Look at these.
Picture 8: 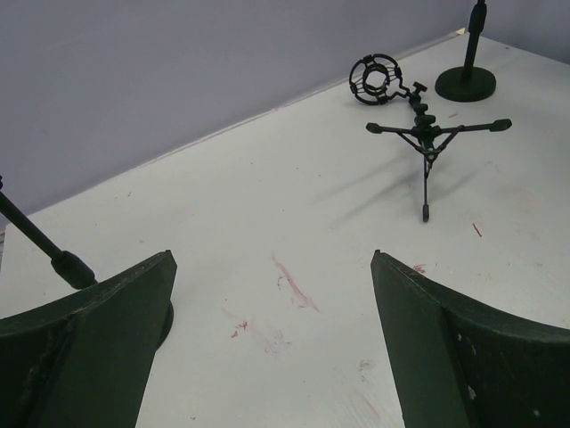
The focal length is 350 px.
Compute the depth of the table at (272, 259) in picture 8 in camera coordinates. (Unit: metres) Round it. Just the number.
0.49
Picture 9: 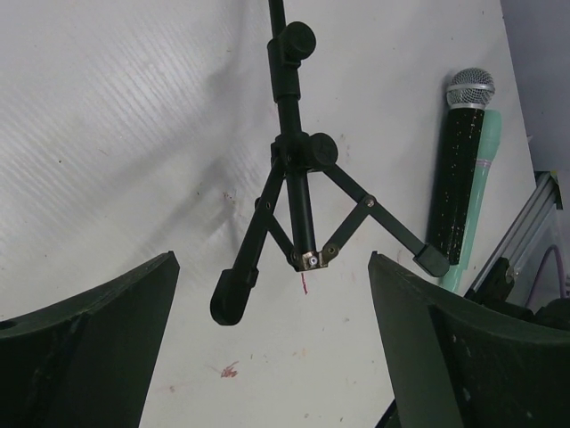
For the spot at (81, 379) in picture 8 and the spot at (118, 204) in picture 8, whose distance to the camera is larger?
spot at (118, 204) in picture 8
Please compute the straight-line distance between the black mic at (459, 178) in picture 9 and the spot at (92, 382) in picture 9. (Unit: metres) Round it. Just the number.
0.42
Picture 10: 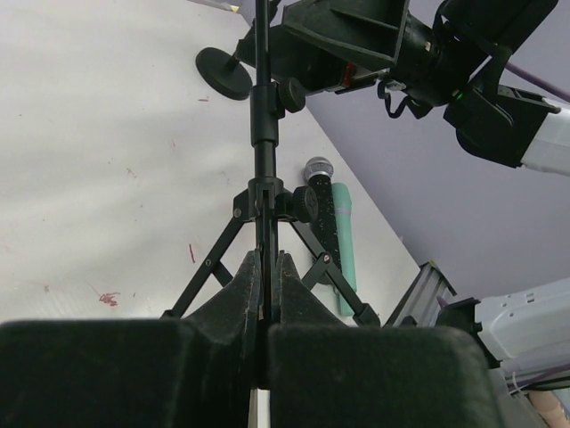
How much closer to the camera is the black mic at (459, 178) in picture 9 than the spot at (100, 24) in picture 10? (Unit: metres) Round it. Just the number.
0.08
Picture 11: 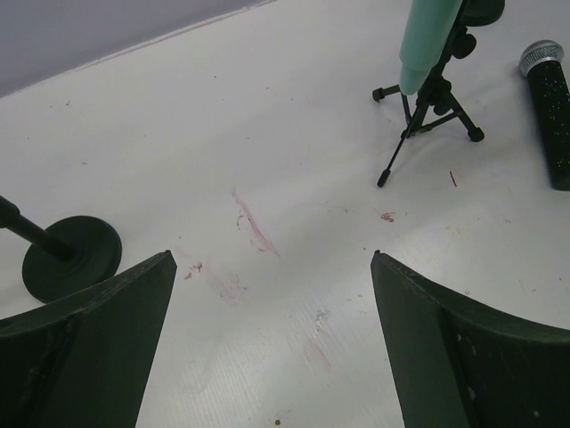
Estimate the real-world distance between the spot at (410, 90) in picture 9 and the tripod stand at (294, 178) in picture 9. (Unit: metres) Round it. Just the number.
0.25
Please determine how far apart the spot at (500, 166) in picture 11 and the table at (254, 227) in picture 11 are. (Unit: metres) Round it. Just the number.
0.32
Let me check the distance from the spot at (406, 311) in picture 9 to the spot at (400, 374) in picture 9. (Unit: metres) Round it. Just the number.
0.02
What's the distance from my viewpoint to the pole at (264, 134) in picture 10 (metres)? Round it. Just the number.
0.16
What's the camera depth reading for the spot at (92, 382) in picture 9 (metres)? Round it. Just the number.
0.08
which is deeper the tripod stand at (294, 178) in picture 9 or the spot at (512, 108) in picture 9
spot at (512, 108) in picture 9
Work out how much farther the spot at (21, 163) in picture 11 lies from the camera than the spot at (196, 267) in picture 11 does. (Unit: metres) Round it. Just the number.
0.09
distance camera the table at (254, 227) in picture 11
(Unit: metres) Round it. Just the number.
0.42
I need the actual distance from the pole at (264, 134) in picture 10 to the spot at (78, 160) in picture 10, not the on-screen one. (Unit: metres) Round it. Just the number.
0.29
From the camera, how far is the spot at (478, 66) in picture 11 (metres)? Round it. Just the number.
0.53
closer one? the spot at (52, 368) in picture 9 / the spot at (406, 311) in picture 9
spot at (52, 368) in picture 9
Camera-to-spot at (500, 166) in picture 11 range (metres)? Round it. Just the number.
0.44
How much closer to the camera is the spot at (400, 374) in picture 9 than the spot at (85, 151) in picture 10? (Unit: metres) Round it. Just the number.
0.27
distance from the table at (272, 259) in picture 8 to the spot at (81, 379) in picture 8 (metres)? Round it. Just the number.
0.41
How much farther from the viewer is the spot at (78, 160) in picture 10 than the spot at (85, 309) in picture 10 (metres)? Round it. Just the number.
0.06
